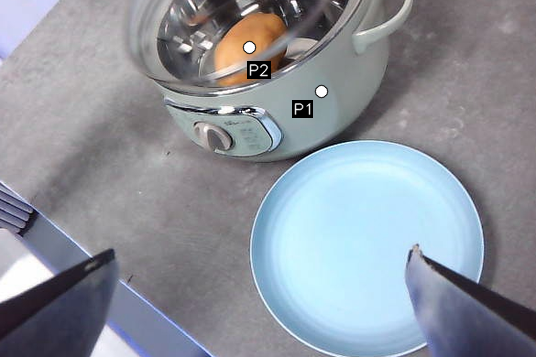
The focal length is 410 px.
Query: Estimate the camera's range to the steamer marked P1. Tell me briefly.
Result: Approximately 363 millimeters.
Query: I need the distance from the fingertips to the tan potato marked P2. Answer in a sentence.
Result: That's about 316 millimeters.
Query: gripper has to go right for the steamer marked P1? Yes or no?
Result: yes
